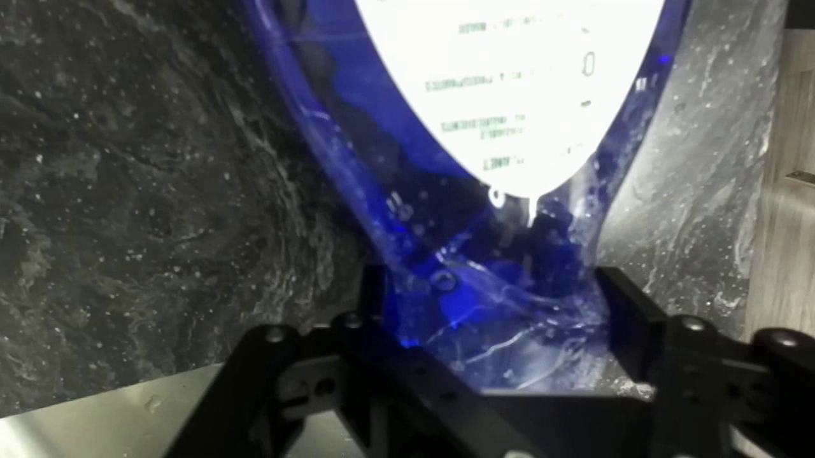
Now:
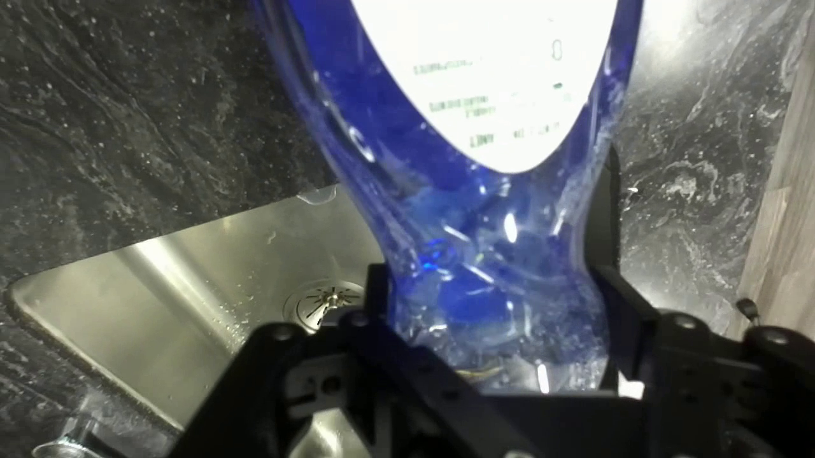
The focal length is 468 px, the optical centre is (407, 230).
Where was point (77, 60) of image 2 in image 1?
out of view
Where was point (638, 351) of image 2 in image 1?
on the gripper
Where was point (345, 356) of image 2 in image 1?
on the gripper
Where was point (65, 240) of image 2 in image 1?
out of view
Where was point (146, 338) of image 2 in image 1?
out of view
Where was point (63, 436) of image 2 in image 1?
out of view
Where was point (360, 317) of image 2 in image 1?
on the gripper
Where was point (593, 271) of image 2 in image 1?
on the gripper
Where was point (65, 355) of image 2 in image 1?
out of view
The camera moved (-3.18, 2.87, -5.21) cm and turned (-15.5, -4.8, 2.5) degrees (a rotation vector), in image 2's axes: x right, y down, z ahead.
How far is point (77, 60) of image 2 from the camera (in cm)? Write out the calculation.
Match in image 1: out of view, so can't triangulate
Depth by eye ≈ 20.9 cm
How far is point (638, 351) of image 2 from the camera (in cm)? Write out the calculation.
Match in image 1: it moves with the camera, so can't triangulate
Depth by eye ≈ 13.2 cm
